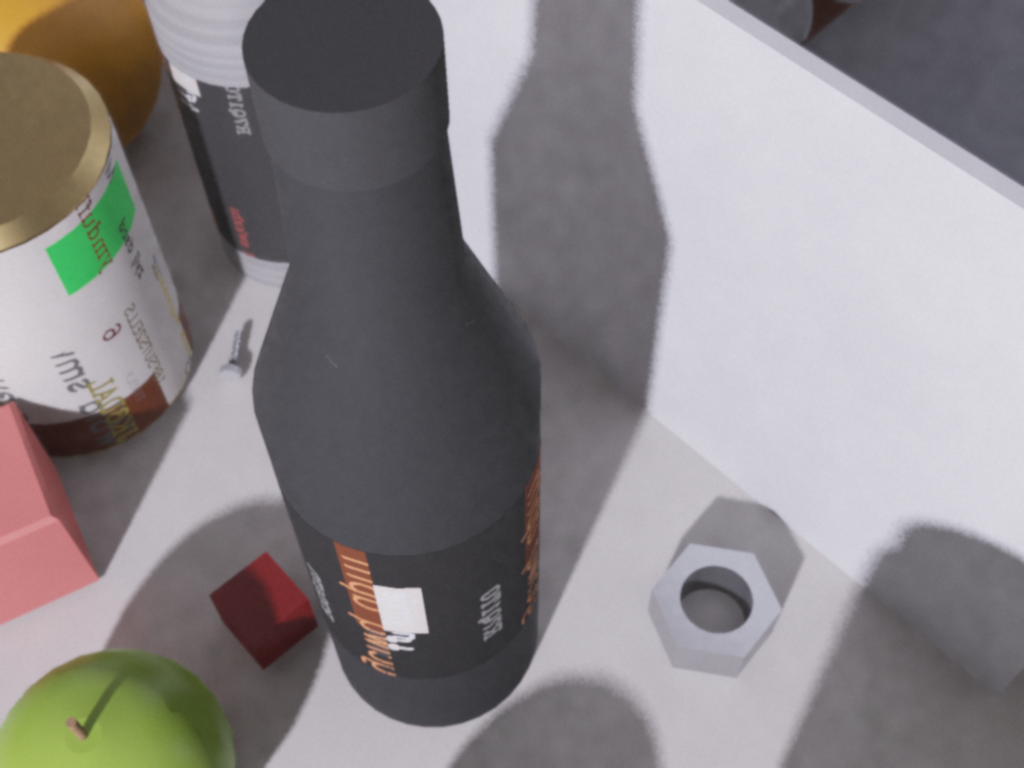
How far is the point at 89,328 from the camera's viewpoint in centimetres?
37.4

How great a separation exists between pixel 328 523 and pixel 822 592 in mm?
182

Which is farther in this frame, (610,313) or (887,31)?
(887,31)

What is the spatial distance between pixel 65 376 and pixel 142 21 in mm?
143

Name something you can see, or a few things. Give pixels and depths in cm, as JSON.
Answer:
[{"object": "cube", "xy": [264, 610], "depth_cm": 37.3}, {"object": "bolt", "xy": [232, 368], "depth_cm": 43.3}]

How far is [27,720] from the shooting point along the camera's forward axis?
32.4 cm

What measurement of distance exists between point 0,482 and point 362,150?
8.71 inches

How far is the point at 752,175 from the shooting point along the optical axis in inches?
12.26

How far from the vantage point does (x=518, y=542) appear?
0.992 ft

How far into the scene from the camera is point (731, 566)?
0.38 meters

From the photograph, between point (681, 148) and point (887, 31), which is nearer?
point (681, 148)

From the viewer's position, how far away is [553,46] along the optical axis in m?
0.34

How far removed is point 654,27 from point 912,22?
0.26m

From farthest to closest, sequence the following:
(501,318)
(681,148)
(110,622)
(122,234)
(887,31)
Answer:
(887,31)
(110,622)
(122,234)
(681,148)
(501,318)

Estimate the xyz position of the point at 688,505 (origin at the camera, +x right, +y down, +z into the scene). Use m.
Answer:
(0.055, 0.038, 0.412)

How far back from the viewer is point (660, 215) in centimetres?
35.1

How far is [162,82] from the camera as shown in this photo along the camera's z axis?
51.2 centimetres

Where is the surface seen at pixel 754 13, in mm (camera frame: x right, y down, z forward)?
(86, -131, 467)
